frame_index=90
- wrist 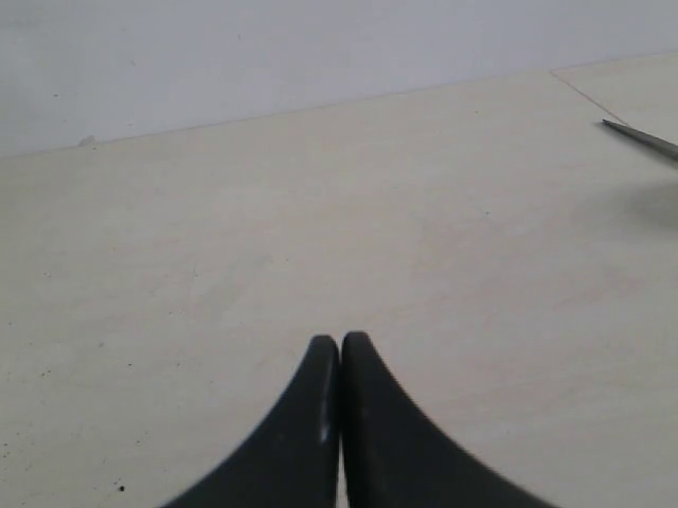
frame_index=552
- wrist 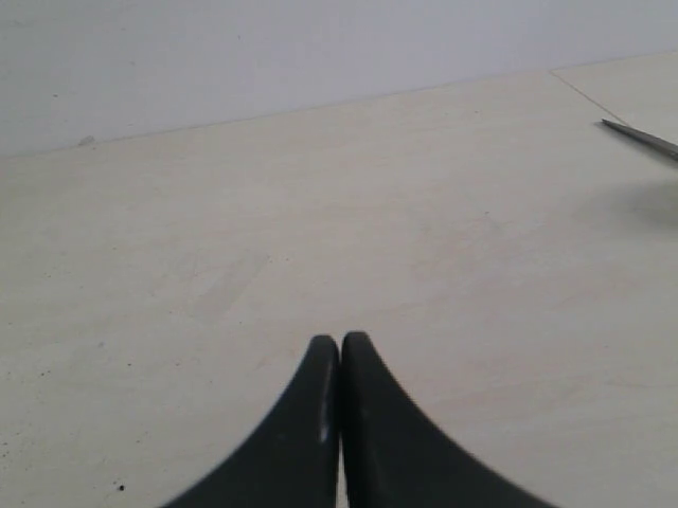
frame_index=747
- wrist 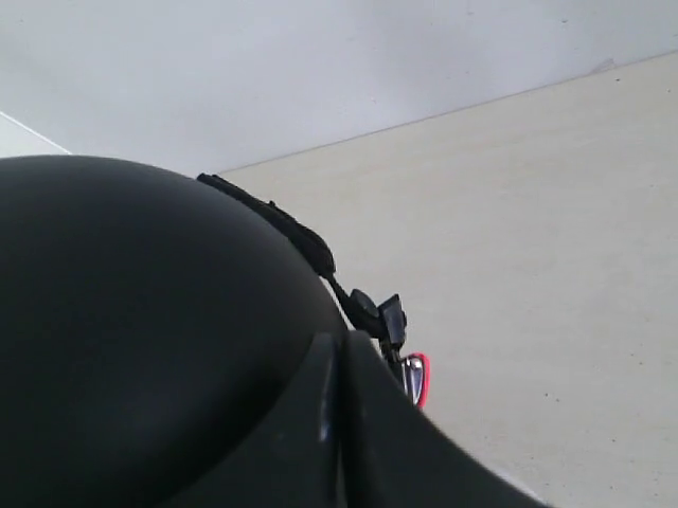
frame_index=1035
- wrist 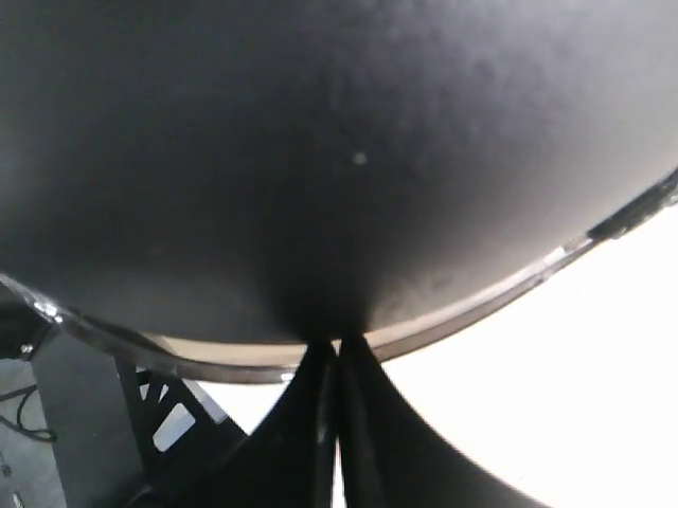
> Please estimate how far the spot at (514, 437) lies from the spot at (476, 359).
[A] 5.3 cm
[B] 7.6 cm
A
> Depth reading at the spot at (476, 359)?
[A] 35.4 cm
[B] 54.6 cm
A
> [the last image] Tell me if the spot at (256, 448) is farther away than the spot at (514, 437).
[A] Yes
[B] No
B
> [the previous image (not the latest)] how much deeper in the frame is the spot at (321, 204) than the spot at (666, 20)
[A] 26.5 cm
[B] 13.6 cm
A
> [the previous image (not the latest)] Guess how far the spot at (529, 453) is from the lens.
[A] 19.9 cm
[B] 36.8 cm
B
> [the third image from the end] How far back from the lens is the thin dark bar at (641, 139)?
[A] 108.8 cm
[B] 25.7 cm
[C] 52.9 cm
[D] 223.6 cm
C
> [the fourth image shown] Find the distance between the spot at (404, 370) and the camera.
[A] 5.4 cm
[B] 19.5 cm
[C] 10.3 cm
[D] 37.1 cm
D
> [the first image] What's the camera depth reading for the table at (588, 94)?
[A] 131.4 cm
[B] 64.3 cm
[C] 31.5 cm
B
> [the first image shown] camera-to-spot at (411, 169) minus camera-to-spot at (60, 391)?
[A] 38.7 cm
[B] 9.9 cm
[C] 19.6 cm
C
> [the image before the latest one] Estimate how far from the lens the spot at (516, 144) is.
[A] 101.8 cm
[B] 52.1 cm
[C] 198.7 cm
B
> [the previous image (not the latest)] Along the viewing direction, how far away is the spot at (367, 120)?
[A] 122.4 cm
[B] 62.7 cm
B
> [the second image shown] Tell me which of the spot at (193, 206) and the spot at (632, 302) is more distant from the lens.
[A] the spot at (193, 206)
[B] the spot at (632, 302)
A
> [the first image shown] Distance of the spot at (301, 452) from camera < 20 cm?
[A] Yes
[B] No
A
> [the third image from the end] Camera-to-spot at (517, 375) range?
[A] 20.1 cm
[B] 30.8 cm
B
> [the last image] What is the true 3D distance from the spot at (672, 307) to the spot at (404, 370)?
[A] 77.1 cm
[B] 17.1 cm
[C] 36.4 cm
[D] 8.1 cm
B
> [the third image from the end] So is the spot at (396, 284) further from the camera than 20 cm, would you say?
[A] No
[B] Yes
B
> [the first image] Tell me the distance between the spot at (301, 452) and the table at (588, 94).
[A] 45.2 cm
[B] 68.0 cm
B
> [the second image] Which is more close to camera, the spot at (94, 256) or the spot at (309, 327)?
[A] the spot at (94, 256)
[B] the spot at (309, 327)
B
